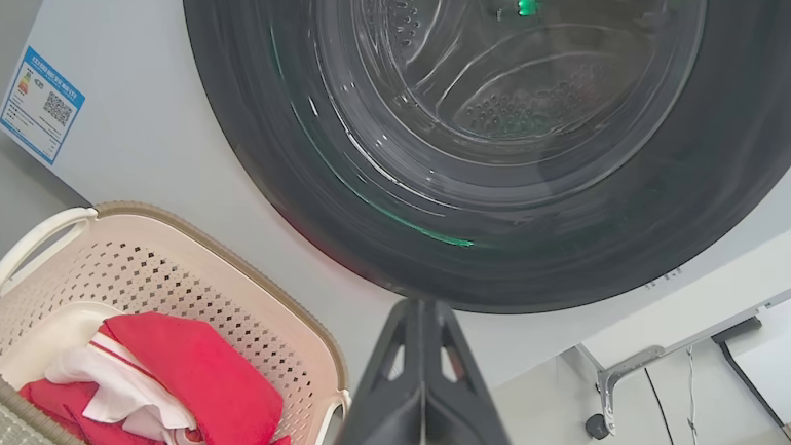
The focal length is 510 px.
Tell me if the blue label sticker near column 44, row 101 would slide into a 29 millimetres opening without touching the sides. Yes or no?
No
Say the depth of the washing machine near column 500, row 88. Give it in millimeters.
The washing machine near column 500, row 88 sits about 375 millimetres away.
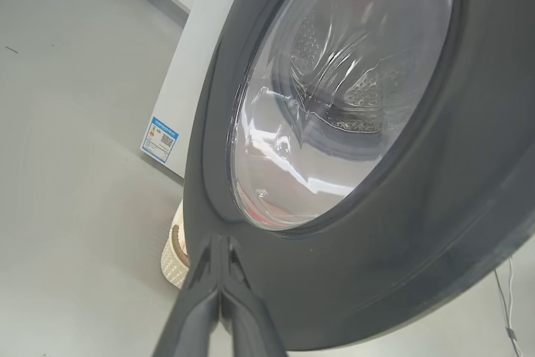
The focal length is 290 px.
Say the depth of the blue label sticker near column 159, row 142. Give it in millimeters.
The blue label sticker near column 159, row 142 sits about 611 millimetres away.
